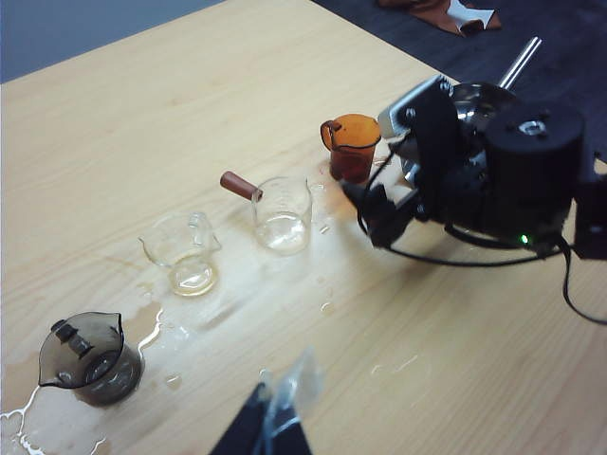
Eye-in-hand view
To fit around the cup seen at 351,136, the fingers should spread 50 mm.
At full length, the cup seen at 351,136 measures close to 79 mm.
